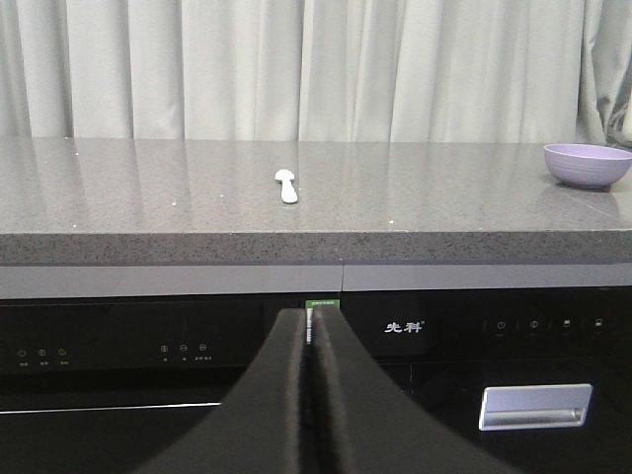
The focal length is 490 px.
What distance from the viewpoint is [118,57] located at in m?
1.101

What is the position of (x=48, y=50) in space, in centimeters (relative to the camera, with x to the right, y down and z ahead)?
(-57.1, -37.3, 110.5)

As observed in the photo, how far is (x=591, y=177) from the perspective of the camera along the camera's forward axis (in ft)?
2.532

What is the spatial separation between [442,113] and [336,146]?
0.296m

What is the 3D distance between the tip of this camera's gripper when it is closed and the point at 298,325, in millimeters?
17

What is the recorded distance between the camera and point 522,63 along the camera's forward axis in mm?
1183

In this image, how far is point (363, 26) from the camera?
3.627 feet

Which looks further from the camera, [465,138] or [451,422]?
[465,138]

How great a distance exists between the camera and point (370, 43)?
43.86 inches

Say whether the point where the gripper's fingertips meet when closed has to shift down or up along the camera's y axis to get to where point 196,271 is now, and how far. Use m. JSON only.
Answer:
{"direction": "down", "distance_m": 0.036}

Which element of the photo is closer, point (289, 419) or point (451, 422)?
point (289, 419)

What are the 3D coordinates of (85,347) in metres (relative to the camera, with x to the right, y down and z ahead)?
(-0.276, 0.163, 0.623)

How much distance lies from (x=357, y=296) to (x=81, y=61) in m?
0.856

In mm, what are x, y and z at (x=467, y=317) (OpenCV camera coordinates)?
(218, 134, 661)

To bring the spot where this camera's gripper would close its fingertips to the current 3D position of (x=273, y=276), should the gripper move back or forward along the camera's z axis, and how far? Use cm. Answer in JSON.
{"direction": "forward", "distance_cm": 49.4}

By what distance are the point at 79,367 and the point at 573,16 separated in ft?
4.036

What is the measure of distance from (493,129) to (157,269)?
3.076 feet

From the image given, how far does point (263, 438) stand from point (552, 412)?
0.795 meters

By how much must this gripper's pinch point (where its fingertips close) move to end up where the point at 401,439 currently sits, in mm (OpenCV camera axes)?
(13, 0, -54)

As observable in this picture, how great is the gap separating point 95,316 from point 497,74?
1.025 m

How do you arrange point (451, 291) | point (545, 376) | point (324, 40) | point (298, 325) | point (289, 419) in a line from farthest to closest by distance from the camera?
point (324, 40) > point (545, 376) > point (451, 291) > point (298, 325) > point (289, 419)

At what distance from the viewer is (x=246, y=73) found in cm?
113.7

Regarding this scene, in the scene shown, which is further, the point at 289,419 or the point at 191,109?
the point at 191,109

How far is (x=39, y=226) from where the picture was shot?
58.5cm

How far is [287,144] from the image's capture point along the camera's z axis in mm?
1128

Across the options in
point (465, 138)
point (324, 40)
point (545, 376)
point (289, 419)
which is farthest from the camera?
point (465, 138)

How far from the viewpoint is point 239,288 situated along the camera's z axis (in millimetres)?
617
